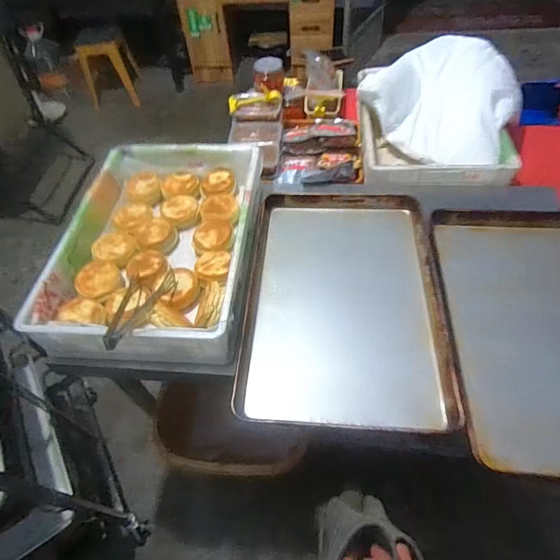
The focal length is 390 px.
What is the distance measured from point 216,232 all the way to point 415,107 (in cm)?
76.8

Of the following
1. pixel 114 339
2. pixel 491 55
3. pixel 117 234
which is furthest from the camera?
pixel 491 55

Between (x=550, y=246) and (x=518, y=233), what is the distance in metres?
0.07

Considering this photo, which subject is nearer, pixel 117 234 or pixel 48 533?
pixel 117 234

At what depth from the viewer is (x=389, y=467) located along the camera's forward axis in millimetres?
1334

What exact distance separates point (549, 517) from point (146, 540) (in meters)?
1.42

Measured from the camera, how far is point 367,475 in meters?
1.36

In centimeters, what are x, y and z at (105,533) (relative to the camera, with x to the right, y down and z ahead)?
(-57.0, 82.5, 129.0)

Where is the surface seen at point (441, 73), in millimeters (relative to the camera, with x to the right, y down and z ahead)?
(521, -672, 1250)

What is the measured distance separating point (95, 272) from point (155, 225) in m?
0.18

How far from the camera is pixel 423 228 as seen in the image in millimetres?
969

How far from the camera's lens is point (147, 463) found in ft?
4.70

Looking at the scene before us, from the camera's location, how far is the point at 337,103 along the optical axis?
137.5cm

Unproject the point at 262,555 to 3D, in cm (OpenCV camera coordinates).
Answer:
(-6.1, 92.6, 133.1)

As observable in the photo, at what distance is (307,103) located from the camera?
4.654 feet

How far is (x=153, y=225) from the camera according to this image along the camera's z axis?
3.168 feet

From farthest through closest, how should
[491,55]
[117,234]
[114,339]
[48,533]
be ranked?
[491,55] → [48,533] → [117,234] → [114,339]

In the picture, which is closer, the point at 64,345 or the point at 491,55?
the point at 64,345

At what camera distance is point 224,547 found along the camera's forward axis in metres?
1.36

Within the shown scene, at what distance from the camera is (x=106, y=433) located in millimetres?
1632

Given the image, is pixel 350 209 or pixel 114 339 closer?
pixel 114 339

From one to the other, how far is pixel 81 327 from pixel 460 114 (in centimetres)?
118.5

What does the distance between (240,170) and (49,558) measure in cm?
127.6
